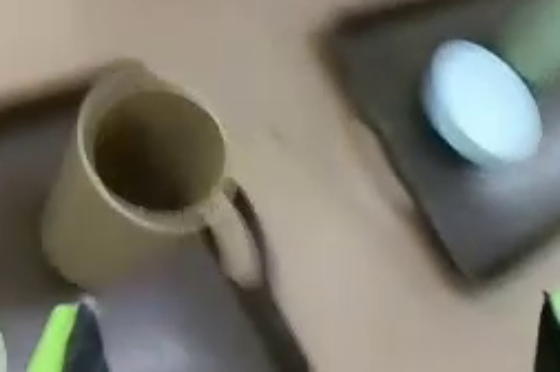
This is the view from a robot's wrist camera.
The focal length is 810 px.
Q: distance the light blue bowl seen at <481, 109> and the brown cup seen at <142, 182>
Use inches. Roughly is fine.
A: 14 inches
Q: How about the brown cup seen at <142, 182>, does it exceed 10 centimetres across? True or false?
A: false
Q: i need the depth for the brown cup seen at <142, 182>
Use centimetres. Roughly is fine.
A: 51 centimetres
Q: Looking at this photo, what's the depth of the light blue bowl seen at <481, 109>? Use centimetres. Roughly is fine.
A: 75 centimetres
